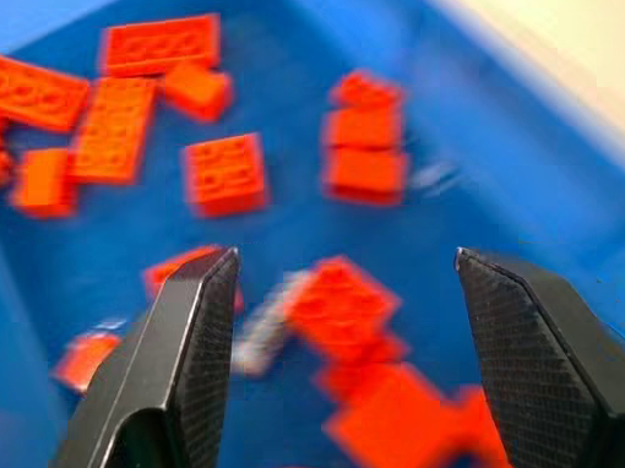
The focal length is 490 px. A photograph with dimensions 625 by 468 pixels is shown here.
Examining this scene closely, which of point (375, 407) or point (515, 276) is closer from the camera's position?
point (515, 276)

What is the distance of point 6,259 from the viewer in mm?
204

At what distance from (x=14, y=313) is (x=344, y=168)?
0.152 m

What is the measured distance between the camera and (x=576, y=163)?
0.555 feet

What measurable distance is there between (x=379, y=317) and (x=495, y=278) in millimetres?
91

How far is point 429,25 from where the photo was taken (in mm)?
193

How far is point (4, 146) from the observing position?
8.90 inches

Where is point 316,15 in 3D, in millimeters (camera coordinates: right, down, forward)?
(2, -111, 243)

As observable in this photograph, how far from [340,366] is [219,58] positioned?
164 mm

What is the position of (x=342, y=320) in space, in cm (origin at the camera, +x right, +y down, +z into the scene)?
(1.0, 3.1, 17.4)

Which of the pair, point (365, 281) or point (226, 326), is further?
point (365, 281)

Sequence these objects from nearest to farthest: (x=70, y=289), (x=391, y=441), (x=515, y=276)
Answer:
(x=515, y=276)
(x=391, y=441)
(x=70, y=289)

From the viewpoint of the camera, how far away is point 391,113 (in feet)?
0.705

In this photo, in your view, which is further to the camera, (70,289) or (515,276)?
(70,289)

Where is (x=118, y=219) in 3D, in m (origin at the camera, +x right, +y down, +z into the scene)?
(-0.087, -0.006, 0.211)

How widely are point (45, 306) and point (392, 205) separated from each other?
153 millimetres

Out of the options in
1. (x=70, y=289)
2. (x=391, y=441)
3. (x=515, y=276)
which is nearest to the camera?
(x=515, y=276)

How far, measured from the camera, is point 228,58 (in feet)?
0.796

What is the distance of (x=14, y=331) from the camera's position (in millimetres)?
187

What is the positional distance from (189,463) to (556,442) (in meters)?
0.050

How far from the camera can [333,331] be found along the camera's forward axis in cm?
17.2

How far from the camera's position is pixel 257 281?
19.6cm

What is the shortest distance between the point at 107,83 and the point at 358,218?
0.463 ft
